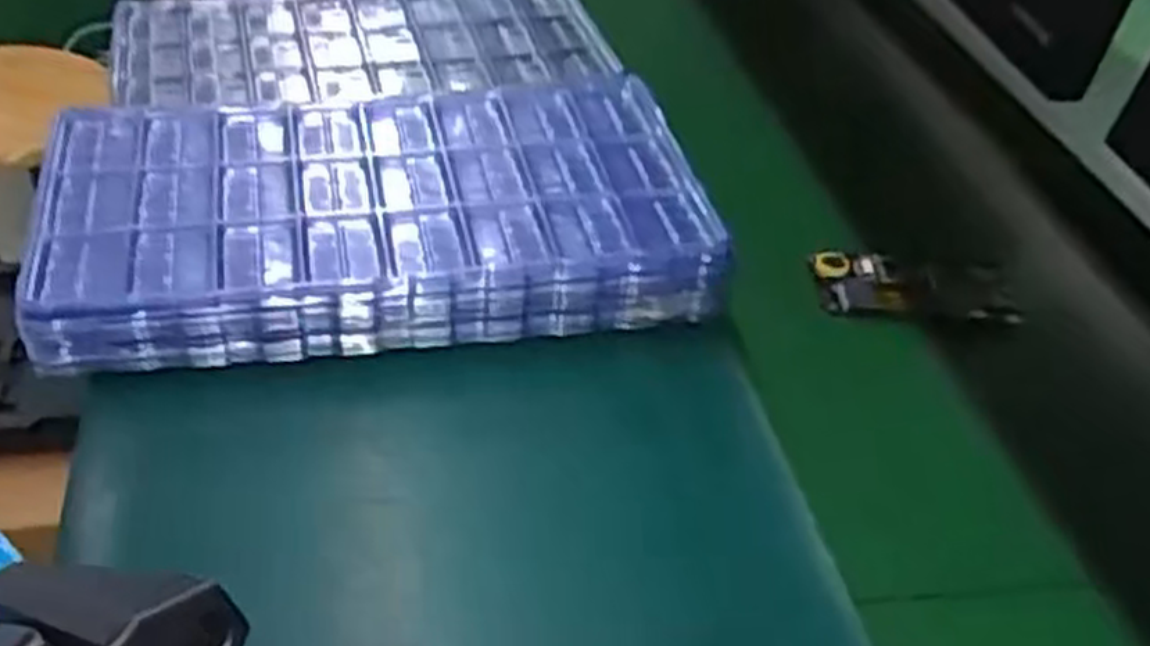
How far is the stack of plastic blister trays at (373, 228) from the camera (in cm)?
65.9
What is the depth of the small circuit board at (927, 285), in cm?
69.1
